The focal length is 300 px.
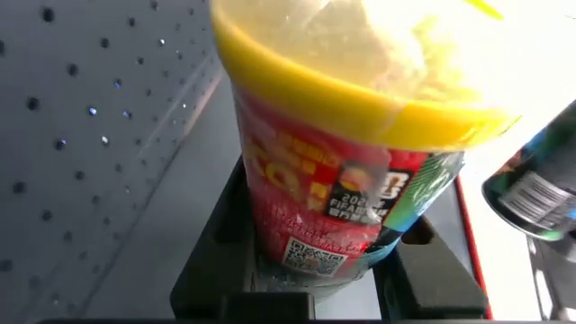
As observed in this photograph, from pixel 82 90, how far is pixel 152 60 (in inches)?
2.58

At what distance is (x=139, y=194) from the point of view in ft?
0.743

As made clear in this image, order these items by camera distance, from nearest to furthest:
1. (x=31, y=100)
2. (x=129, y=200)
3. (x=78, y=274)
1. (x=31, y=100)
2. (x=78, y=274)
3. (x=129, y=200)

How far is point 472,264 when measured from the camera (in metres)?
0.257

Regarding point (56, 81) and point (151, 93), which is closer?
point (56, 81)

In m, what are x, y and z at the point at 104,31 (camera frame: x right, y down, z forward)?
(-0.090, -0.069, 0.148)

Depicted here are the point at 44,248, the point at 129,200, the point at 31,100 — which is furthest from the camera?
the point at 129,200

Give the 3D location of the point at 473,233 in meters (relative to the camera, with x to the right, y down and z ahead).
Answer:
(0.181, 0.062, 0.281)

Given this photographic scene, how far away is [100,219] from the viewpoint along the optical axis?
187mm

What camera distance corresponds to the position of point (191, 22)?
24.5 centimetres

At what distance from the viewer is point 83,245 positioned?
17.7 cm

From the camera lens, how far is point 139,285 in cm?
20.8

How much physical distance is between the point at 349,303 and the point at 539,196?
162 mm

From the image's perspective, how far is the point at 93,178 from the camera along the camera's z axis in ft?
0.561

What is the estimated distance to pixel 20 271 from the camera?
0.139m

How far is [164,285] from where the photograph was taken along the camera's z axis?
0.690 feet

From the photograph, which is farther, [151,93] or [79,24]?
[151,93]

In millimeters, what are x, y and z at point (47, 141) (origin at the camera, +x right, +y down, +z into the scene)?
(-107, -12, 133)

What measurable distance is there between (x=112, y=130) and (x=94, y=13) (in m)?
0.065

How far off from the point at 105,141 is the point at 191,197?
9.4 centimetres

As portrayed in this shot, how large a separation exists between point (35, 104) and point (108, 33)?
0.053 m

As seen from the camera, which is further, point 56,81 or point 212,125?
point 212,125
